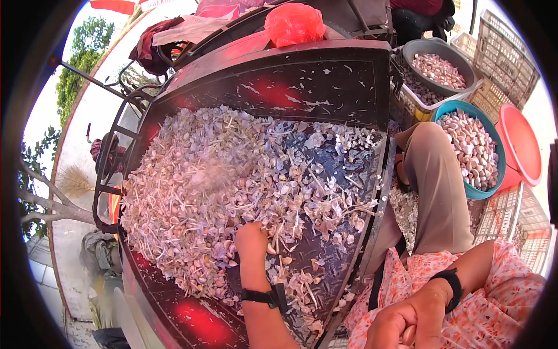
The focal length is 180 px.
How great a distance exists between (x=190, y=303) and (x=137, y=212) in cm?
38.7

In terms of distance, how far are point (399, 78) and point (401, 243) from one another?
1.356 feet

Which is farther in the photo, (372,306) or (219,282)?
(219,282)

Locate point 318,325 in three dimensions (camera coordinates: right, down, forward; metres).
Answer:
(0.065, 0.336, 0.322)

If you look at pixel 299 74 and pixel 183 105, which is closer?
pixel 299 74

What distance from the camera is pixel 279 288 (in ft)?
1.120

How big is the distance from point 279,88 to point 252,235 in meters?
0.311

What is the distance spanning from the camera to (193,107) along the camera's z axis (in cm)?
54.7

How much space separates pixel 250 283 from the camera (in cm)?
29.4

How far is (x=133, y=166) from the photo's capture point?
22.35 inches

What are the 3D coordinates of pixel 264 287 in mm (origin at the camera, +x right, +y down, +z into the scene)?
(-50, 198, 300)

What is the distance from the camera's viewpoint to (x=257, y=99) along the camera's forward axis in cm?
40.7

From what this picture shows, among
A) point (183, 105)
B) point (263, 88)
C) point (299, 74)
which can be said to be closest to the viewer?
point (299, 74)

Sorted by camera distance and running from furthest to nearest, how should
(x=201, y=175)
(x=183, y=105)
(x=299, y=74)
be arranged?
(x=183, y=105)
(x=201, y=175)
(x=299, y=74)

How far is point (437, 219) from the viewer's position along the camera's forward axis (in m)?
0.286

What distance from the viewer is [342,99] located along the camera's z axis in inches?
12.19

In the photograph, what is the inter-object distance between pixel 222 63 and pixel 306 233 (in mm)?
441

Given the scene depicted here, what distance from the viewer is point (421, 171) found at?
32.6cm

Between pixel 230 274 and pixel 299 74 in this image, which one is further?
pixel 230 274

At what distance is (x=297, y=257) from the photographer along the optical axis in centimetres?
40.4

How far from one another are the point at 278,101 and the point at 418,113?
54.6 cm

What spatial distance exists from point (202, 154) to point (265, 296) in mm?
411

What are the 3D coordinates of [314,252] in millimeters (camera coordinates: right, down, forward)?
(55, 158, 387)
